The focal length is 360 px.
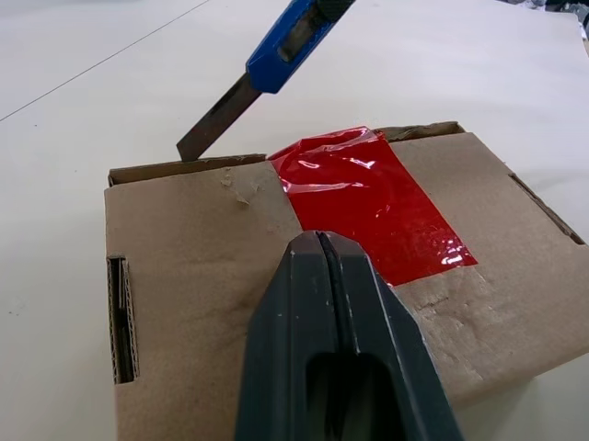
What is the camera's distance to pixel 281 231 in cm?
11.0

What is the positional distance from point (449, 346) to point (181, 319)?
6.8 centimetres

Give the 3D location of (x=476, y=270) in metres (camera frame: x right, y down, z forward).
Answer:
(0.055, 0.015, 0.109)

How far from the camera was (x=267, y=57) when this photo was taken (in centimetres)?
11.4

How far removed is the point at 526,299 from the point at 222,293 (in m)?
0.086

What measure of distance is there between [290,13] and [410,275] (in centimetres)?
8.4

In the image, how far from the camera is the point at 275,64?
11.6 cm

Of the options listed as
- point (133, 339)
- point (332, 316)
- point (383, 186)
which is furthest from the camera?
point (383, 186)

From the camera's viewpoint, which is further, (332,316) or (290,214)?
(290,214)

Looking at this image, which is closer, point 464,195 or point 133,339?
point 133,339

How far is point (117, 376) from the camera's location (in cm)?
7.9

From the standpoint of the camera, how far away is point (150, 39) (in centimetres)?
32.7

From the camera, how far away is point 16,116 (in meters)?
0.236

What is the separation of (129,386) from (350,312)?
0.052 meters

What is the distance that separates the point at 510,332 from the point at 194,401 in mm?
82

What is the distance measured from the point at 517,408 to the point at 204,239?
0.423ft

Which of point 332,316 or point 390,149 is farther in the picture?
point 390,149

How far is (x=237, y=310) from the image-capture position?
0.090 meters

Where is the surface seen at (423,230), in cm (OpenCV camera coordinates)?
(4.2, 0.3, 11.7)

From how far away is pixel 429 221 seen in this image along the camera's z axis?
0.394 feet

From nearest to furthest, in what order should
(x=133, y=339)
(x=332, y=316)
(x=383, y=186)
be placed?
(x=332, y=316) → (x=133, y=339) → (x=383, y=186)

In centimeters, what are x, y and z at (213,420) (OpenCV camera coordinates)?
(-1.6, 4.0, 7.3)

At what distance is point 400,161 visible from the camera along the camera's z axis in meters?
0.139
